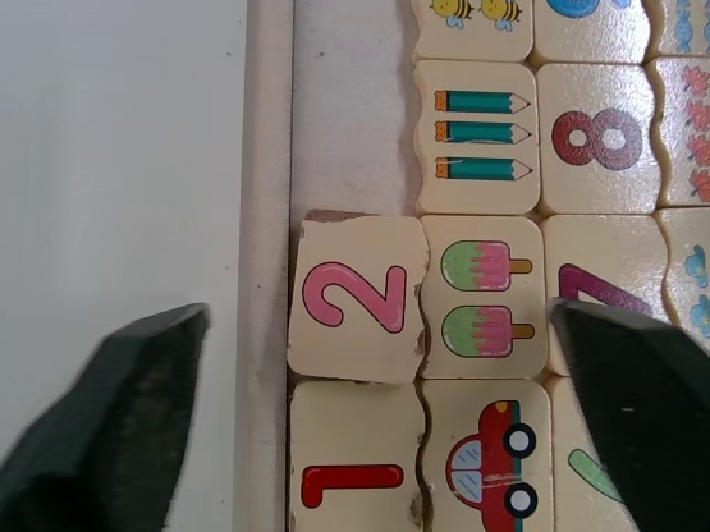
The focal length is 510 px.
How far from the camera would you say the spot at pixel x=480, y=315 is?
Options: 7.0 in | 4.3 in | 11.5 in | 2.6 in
4.3 in
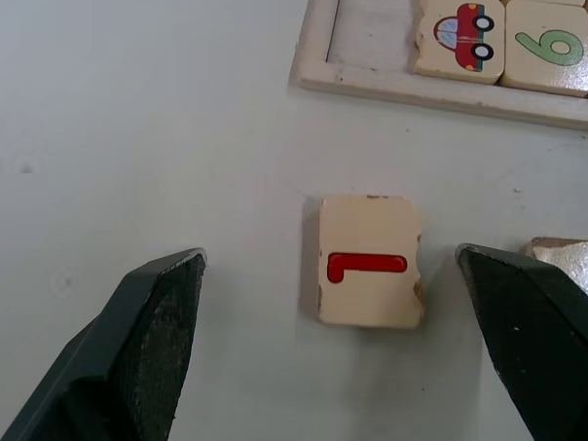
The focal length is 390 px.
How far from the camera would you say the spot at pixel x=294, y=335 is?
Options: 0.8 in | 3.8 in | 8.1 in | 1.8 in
3.8 in
